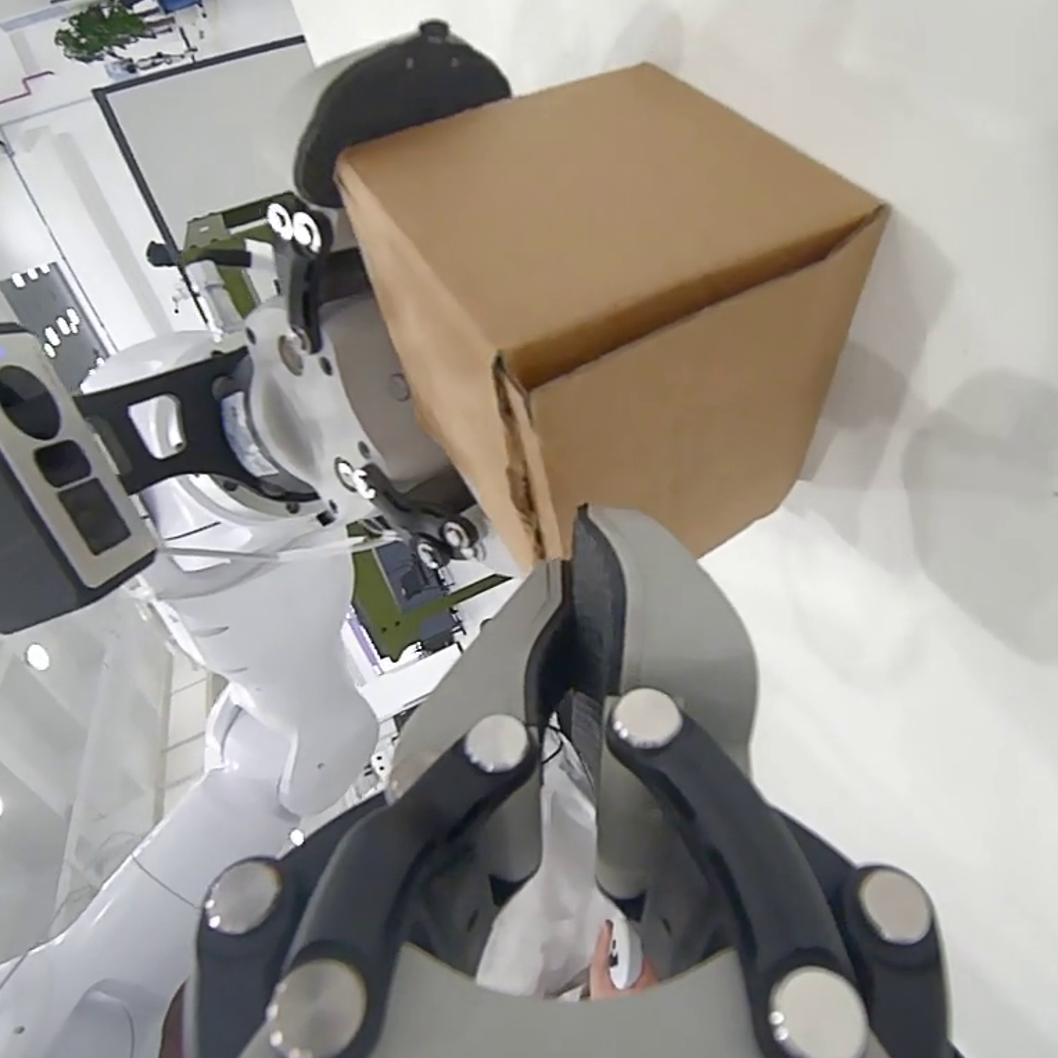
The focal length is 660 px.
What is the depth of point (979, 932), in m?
0.212
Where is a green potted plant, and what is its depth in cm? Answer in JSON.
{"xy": [100, 28], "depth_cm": 452.9}
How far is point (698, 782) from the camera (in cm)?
7.8
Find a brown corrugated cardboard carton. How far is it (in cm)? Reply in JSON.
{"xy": [619, 287], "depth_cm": 11.0}
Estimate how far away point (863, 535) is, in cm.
17.7
